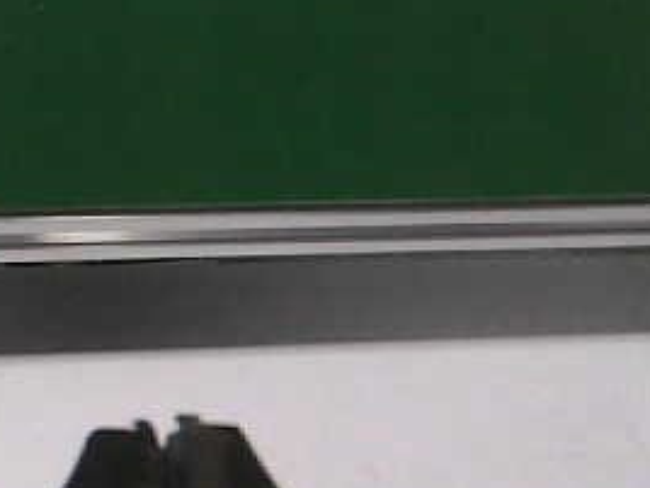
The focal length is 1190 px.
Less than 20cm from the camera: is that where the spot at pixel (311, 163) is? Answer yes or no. No.
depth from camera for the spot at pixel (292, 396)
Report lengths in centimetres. Estimated at 37.8cm.
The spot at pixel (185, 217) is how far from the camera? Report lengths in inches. The camera is 12.8in from the spot at pixel (185, 217).
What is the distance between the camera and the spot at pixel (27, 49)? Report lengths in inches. The spot at pixel (27, 49) sits about 13.7in away.
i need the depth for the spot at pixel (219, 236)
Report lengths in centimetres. 33.2cm or so.
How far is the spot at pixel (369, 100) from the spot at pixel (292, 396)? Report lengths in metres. It's about 0.096m.
